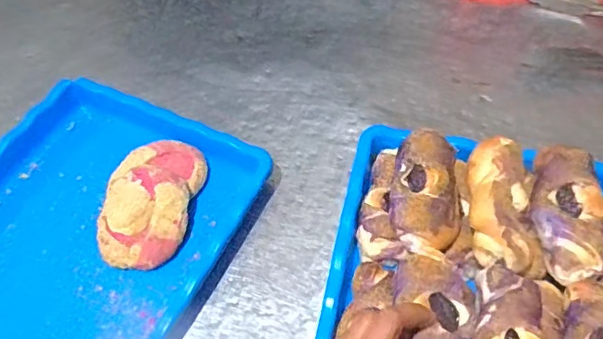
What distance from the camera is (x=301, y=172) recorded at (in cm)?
56.0

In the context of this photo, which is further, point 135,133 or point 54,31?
point 54,31

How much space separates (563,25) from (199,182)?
0.477 metres

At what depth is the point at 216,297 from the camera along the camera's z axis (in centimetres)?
48.8

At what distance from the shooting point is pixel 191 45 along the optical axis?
26.09 inches

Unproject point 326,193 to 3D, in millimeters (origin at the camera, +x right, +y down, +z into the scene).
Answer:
(26, 25, 544)

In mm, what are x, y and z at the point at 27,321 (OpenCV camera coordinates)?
(-252, 140, 480)

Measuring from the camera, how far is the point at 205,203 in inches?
20.98

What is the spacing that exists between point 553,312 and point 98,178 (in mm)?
455

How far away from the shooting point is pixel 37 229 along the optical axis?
537 mm

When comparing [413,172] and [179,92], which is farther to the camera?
[179,92]

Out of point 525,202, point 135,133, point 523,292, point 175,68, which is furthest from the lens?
point 175,68

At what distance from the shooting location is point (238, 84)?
63.2 cm

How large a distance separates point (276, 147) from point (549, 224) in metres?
0.279

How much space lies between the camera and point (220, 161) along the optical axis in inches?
21.37

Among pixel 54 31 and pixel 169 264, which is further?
pixel 54 31

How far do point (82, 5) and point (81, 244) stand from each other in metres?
0.383

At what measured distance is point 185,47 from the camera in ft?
2.172

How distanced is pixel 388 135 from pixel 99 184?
31.0 centimetres

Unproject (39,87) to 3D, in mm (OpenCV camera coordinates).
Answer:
(-327, -103, 652)

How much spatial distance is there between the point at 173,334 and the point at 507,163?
0.326 meters

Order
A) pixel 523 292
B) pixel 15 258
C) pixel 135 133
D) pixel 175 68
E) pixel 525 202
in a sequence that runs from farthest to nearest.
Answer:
pixel 175 68 > pixel 135 133 > pixel 15 258 > pixel 525 202 > pixel 523 292

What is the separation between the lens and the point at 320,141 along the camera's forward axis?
22.83 inches
